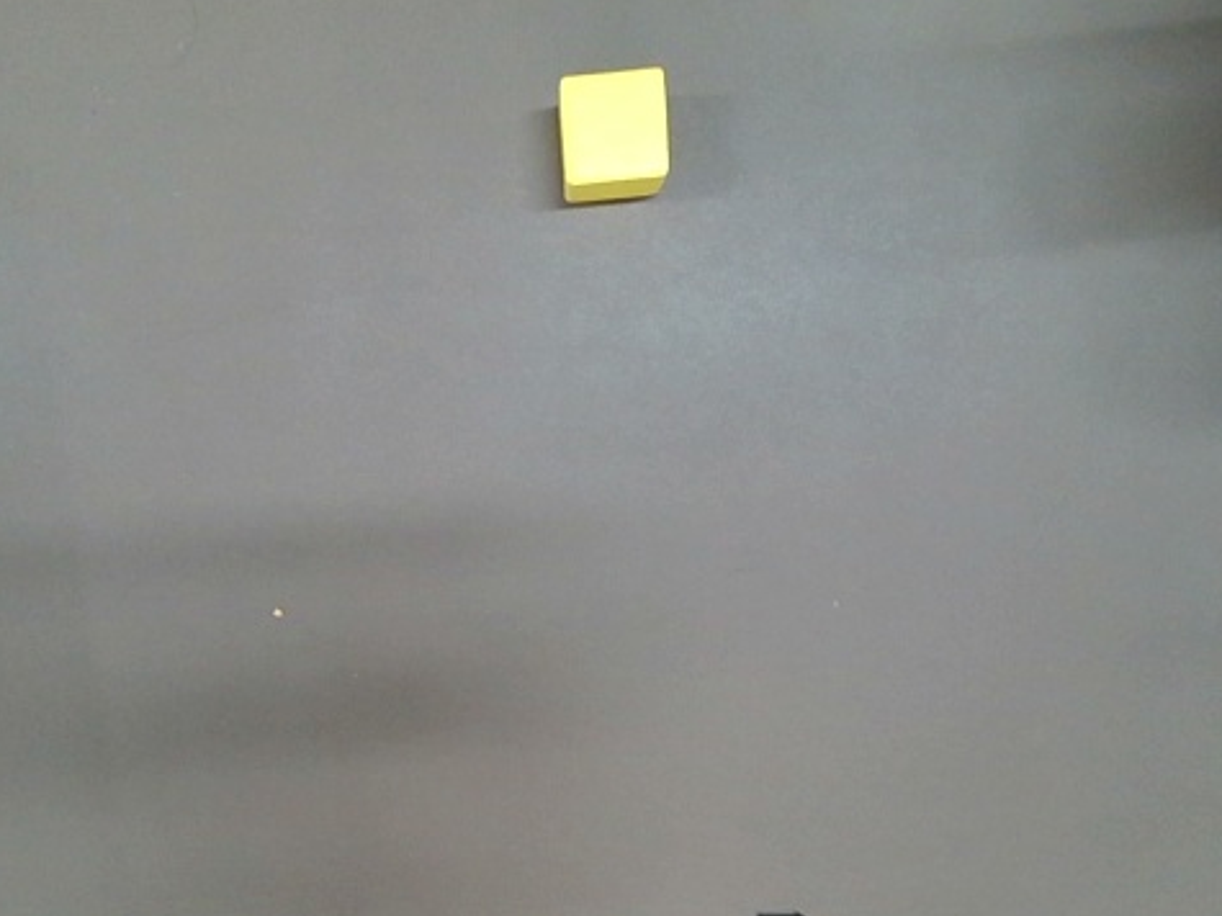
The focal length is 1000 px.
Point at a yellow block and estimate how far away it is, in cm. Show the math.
Location: (616, 137)
Opposite edges: (610, 73), (618, 198)
Size in pixels = sqrt((618 - 610)^2 + (198 - 73)^2) = 125 px
True size: about 5.7 cm
Depth = focal length * true size / size in pixels = 1000 * 5.7 / 125 = 45.6 cm
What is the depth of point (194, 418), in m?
0.544
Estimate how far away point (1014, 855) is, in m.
0.574
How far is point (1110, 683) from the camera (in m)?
0.553
